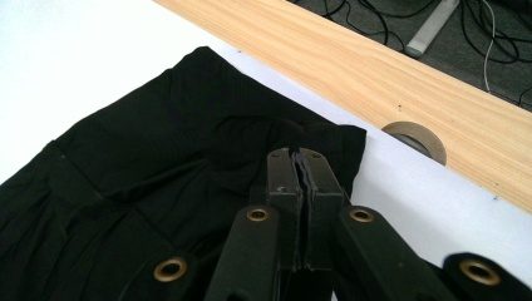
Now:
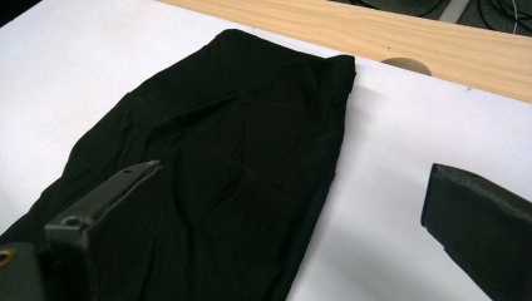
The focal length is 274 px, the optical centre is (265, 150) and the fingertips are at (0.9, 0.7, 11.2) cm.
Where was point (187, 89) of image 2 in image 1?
[136, 145]
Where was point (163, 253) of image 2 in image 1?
out of view
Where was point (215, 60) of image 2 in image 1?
[178, 98]
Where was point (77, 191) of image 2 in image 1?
out of view
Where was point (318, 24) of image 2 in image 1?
[317, 53]
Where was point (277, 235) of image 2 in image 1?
out of view
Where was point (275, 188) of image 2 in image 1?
out of view
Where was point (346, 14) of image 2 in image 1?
[353, 46]
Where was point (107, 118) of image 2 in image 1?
[12, 181]
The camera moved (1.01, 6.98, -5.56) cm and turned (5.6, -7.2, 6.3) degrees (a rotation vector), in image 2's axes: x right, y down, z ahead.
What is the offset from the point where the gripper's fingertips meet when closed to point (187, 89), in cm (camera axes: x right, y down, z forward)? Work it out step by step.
Same point in image 1: (136, 145)
Lens distortion: small
Without the rotation = (136, 145) rotated by (-5.6, 7.2, -6.3) degrees = (177, 183)
Parallax in y = 183 − 89 = 94 px
Pixels from centre = 183 − 150 = 33 px
Depth = (focal length × move down − pixels from centre × move ahead) / parallax = (274 × 6.98 − 33 × (-5.56)) / 94 = (1912.52 − (-183.48)) / 94 = 2096 / 94 = 22.3 cm
Right of the camera = (x − centre x) × depth / focal length = (187 − 265) × 22.3 / 274 = -6.3 cm
Down from the camera = (y − centre y) × depth / focal length = (89 − 150) × 22.3 / 274 = -5.0 cm
From the fingertips = (right, down, depth) − fingertips = (-6.3, -5.0, 22.3) − (0.9, 0.7, 11.2) = (-7.2, -5.7, 11.1) cm
Between the fingers? no
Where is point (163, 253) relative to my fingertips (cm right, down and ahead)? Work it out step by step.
Same point in image 1: out of view, so can't triangulate
Depth by eye ≈ 16.4 cm
Right of the camera = (x − centre x) × depth / focal length = (163 − 265) × 16.4 / 274 = -6.1 cm
Down from the camera = (y − centre y) × depth / focal length = (253 − 150) × 16.4 / 274 = 6.2 cm
From the fingertips = (right, down, depth) − fingertips = (-6.1, 6.2, 16.4) − (0.9, 0.7, 11.2) = (-7.0, 5.5, 5.2) cm
Between the fingers? no
